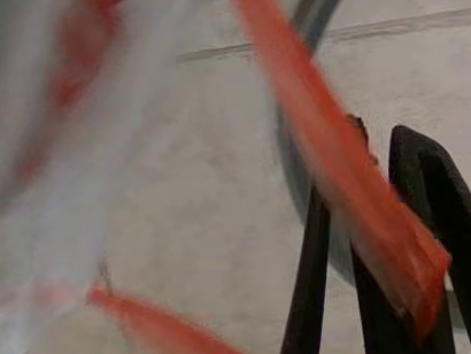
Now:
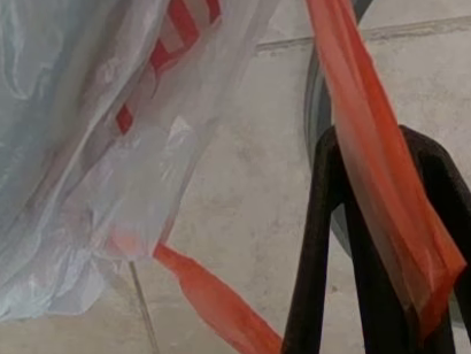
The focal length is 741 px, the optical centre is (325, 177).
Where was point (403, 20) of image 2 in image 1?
[376, 18]
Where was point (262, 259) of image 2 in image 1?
[239, 265]
